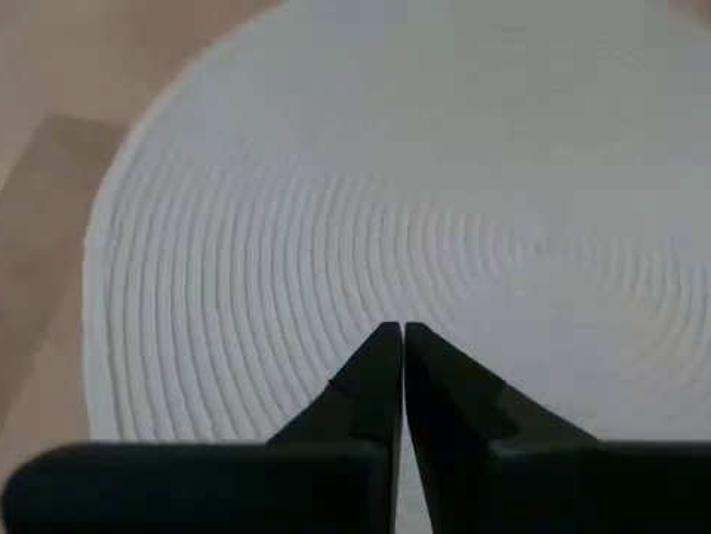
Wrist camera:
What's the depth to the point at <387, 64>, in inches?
Looks like 9.5 inches.
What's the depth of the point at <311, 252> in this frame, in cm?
Close to 19.0 centimeters.
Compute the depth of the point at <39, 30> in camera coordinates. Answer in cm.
Its depth is about 24.0 centimeters.
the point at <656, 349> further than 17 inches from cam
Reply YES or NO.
NO
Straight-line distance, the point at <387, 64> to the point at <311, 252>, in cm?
Straight line: 11.4 centimeters.
